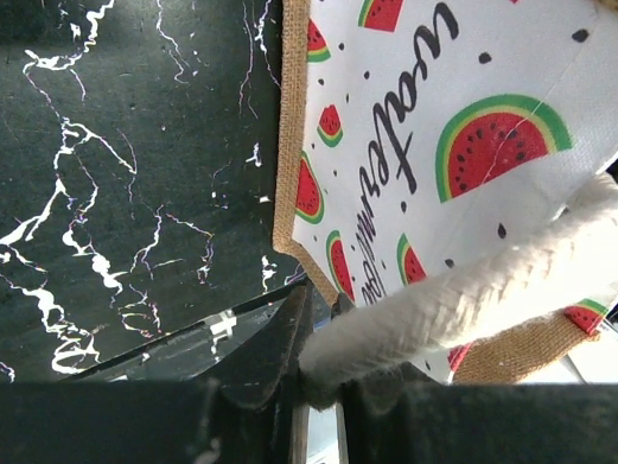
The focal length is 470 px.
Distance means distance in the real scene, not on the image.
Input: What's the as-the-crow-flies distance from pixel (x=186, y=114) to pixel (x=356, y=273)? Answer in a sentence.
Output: The distance from pixel (x=186, y=114) to pixel (x=356, y=273) is 4.4 in.
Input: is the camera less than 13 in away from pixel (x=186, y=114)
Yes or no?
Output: Yes.
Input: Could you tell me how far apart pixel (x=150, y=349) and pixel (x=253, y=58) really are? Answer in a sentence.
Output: Pixel (x=150, y=349) and pixel (x=253, y=58) are 8.6 in apart.
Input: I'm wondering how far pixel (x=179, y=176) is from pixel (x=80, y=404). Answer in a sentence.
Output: In the real scene, pixel (x=80, y=404) and pixel (x=179, y=176) are separated by 8.4 in, point to point.
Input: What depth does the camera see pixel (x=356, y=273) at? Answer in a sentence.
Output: Pixel (x=356, y=273) sits 9.5 in from the camera.
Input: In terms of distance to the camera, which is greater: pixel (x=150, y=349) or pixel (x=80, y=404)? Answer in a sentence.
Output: Of pixel (x=150, y=349) and pixel (x=80, y=404), the one farther from the camera is pixel (x=150, y=349).
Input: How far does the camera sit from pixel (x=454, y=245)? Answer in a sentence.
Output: Looking through the camera, pixel (x=454, y=245) is about 6.3 in away.
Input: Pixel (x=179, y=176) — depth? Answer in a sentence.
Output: The distance between the lens and pixel (x=179, y=176) is 9.3 in.
